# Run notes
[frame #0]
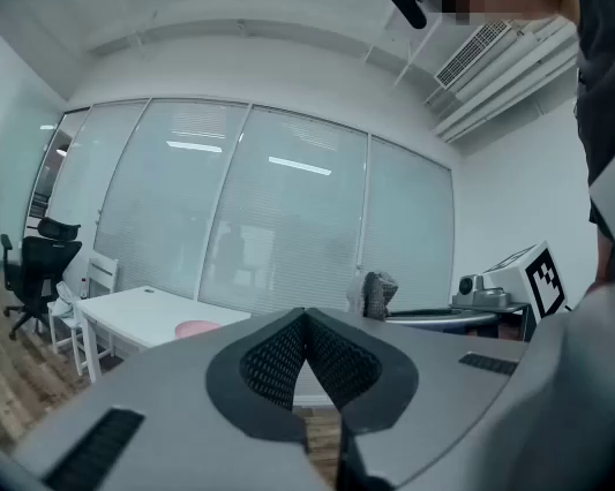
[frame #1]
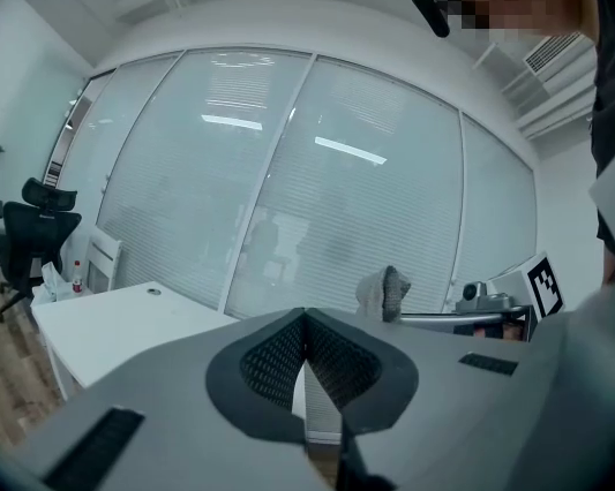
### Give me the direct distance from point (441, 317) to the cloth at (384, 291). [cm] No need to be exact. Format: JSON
{"value_cm": 5}

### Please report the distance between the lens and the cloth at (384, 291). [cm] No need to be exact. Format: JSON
{"value_cm": 12}

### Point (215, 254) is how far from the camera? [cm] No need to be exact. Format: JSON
{"value_cm": 73}

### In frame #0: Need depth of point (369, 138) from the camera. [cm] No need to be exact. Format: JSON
{"value_cm": 134}

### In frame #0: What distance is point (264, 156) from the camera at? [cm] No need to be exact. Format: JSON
{"value_cm": 116}

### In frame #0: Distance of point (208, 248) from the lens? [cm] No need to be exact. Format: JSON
{"value_cm": 107}

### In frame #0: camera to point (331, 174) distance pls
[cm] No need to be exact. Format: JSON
{"value_cm": 126}

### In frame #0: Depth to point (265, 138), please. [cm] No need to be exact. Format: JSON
{"value_cm": 117}

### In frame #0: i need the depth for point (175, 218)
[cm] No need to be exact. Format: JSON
{"value_cm": 103}

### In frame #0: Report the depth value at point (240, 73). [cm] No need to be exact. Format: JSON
{"value_cm": 110}

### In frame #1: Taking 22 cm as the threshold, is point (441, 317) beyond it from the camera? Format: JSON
{"value": false}

